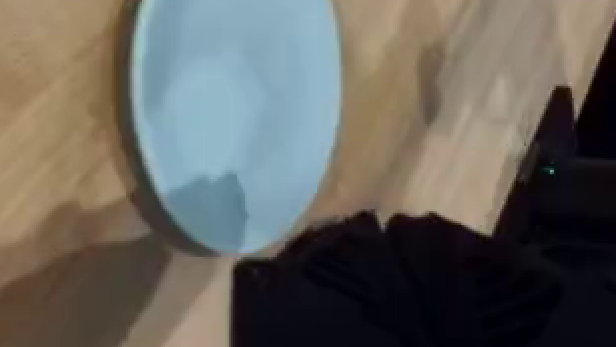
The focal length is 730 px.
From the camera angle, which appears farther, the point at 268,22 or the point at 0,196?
the point at 268,22

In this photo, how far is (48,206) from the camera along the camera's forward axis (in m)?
0.18

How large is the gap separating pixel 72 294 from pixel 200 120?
0.221 feet

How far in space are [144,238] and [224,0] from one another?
7.9 centimetres

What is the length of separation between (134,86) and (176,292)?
70 mm

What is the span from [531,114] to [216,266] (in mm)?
369

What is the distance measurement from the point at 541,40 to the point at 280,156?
35.5cm

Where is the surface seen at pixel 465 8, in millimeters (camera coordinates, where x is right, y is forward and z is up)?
(87, 424, 93)

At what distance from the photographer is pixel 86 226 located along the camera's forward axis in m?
0.19

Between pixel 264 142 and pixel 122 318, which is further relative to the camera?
pixel 264 142

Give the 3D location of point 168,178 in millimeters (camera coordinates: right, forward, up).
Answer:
(-41, 210, -1)

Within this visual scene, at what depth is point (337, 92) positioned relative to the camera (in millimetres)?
290

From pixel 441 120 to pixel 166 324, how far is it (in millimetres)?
230

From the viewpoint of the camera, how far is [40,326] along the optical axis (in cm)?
18.1

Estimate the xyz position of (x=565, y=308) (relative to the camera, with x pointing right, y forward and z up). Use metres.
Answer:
(0.054, 0.162, -0.029)

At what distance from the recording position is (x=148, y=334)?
0.22m

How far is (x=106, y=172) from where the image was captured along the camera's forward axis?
198mm

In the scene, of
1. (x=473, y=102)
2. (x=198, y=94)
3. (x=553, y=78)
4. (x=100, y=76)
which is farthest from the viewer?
(x=553, y=78)

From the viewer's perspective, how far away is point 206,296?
0.24 m

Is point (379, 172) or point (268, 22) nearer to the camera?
point (268, 22)

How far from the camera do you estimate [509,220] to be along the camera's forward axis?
20.02 inches

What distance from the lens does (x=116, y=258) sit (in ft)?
0.67

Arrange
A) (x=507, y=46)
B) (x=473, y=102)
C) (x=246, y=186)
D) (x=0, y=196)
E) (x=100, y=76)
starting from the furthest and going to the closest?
1. (x=507, y=46)
2. (x=473, y=102)
3. (x=246, y=186)
4. (x=100, y=76)
5. (x=0, y=196)
